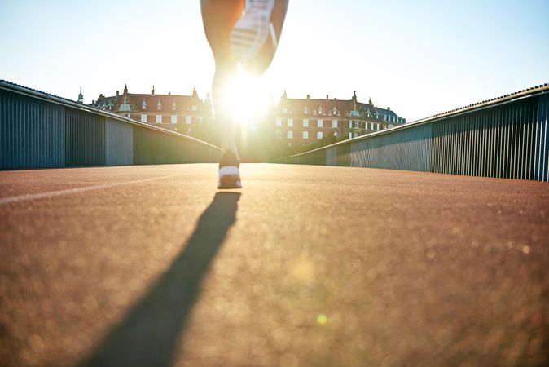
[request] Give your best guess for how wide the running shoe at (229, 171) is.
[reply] 0.076 m
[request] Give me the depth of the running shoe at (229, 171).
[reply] 2.289 m
